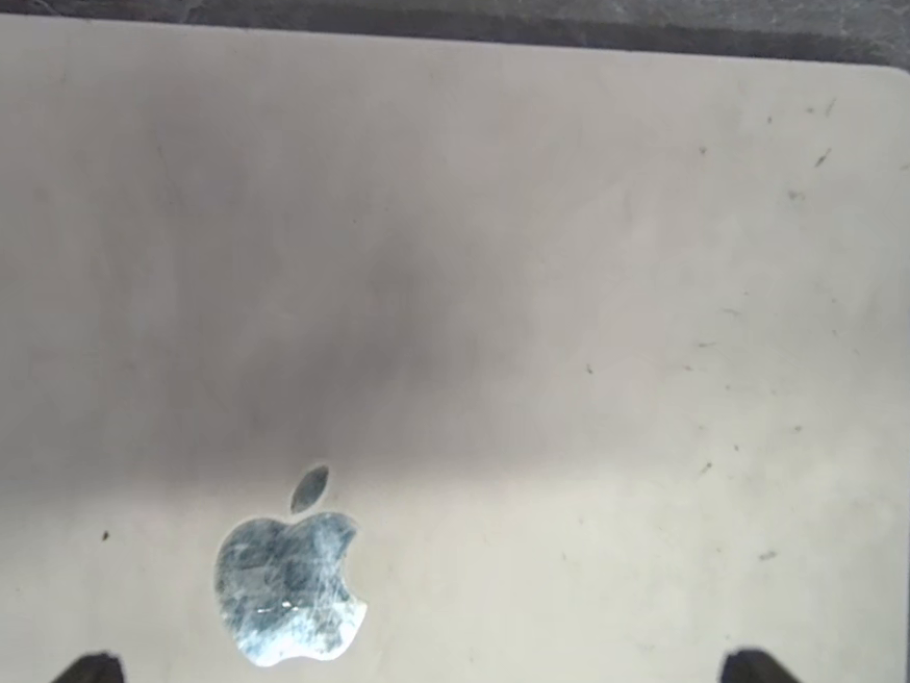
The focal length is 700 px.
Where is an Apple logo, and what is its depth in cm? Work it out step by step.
Position in the image: (293, 584)
Opposite edges: (214, 576), (344, 560)
Size in pixels = √((344 − 214)² + (576 − 560)²) = 131 px
True size ≈ 2.7 cm
Depth = focal length × true size / size in pixels = 700 × 2.7 / 131 = 14.4 cm
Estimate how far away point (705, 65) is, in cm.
15.7
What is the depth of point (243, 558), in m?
0.14
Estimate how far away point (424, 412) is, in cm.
15.1
